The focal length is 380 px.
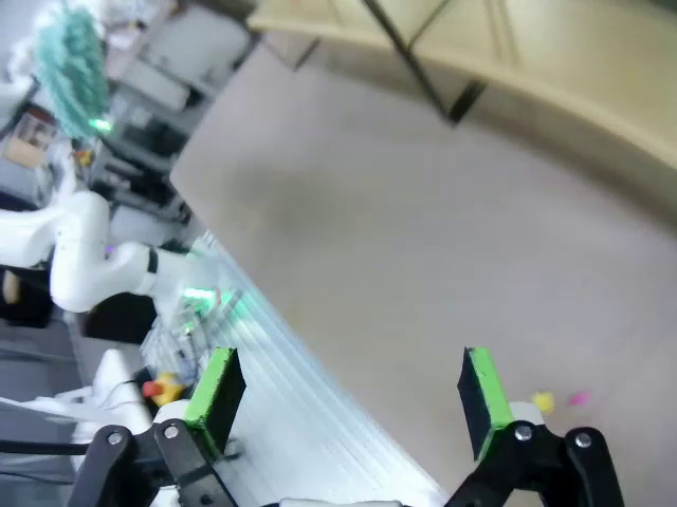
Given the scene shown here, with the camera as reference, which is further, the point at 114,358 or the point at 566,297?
the point at 114,358

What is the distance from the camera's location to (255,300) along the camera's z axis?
2.762 feet

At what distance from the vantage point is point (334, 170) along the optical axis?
0.610m

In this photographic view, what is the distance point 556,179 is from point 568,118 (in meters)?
0.094

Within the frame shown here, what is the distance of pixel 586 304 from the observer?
360mm

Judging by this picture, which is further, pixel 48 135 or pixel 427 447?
pixel 48 135

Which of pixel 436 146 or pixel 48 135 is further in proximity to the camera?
pixel 48 135

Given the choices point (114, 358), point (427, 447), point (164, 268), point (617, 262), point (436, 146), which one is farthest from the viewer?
point (114, 358)

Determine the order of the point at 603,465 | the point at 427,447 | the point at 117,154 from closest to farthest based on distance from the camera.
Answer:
the point at 603,465 → the point at 427,447 → the point at 117,154

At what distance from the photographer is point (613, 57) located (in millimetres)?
256

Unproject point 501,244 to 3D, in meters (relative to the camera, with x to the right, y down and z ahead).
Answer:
(0.198, -0.020, 0.434)

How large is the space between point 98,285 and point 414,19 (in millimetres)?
708

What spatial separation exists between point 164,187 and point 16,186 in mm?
1860

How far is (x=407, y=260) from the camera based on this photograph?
501 mm

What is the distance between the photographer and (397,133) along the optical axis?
563mm

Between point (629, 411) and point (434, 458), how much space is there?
237 millimetres

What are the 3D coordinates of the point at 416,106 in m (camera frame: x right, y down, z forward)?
(0.121, -0.243, 0.556)

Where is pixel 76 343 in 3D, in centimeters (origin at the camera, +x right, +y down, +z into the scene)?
(-240.3, 75.9, 286.8)

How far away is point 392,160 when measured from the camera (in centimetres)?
55.4

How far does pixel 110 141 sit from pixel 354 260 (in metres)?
1.901

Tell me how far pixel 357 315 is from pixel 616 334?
0.334m

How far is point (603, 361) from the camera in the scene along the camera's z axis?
0.333 m

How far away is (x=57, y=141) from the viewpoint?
7.290ft
